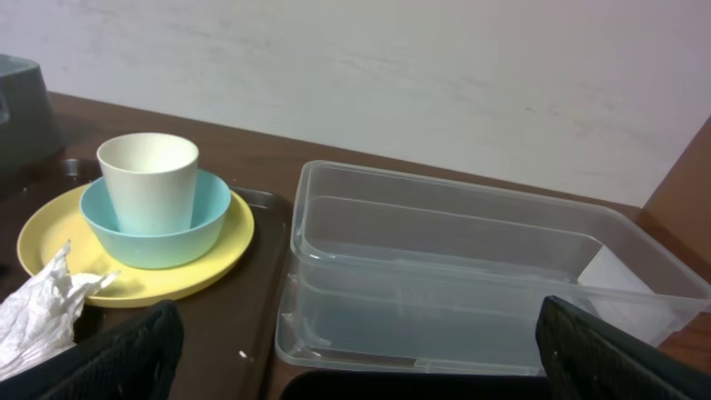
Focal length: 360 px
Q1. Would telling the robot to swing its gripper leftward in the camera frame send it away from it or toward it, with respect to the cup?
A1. toward it

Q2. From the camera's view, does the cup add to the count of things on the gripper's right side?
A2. no

